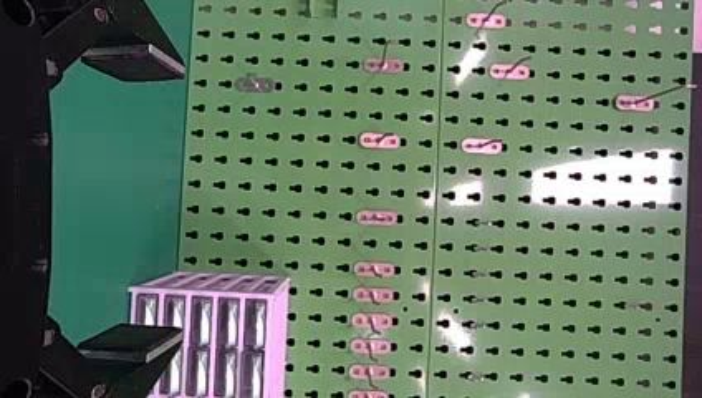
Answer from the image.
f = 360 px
Input: i need the depth for pixel column 419, row 173
Output: approximately 0.688 m
Input: What's the distance to pixel column 249, row 264 from the camera position?
Output: approximately 0.687 m
Input: how far between pixel column 419, row 173 and pixel column 439, row 375
Output: approximately 0.405 m
Input: How much distance separates the camera from pixel column 474, row 138?
Output: approximately 0.691 m
Input: Need depth of pixel column 313, row 204 from the camera.
Output: approximately 0.690 m
Input: Could you estimate how far pixel column 439, row 375 is from the camera?
Output: approximately 0.712 m
